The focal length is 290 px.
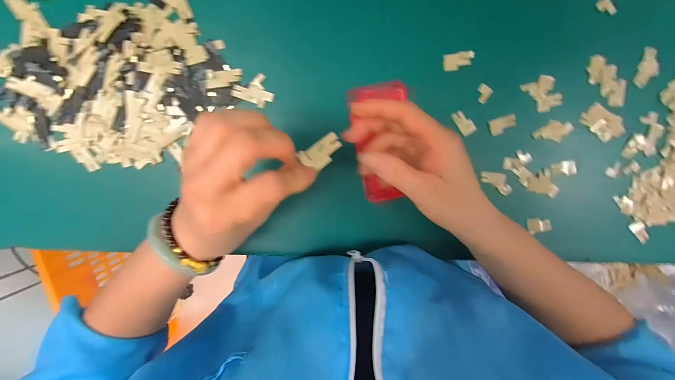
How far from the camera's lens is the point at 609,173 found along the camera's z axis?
0.337m

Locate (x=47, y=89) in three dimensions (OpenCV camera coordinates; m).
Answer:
(-0.290, -0.100, 0.294)

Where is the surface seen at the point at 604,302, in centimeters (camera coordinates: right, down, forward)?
(23.8, 10.0, 26.2)

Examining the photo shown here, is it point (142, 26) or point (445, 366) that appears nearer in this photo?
point (445, 366)

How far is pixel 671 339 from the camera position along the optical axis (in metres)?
0.540

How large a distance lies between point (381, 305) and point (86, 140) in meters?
0.336

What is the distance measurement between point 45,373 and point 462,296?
34.8cm

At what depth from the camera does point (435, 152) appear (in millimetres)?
211

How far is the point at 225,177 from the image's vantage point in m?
0.167

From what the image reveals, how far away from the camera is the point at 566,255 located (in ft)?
1.169

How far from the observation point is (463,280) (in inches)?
10.81

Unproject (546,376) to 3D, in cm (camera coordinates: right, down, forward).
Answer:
(13.9, 12.4, 19.6)

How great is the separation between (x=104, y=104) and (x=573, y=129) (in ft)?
1.652

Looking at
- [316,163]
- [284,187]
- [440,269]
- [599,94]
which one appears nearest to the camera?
[284,187]

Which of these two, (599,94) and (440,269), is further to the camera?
(599,94)

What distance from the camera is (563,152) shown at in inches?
13.18

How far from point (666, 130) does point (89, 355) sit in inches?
24.16

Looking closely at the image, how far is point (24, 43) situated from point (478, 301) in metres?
0.488

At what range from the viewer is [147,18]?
0.293m

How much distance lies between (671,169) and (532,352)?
0.308 metres

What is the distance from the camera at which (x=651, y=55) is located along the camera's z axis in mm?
321

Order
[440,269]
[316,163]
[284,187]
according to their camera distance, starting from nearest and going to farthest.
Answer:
[284,187]
[316,163]
[440,269]

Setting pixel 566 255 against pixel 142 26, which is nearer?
pixel 142 26
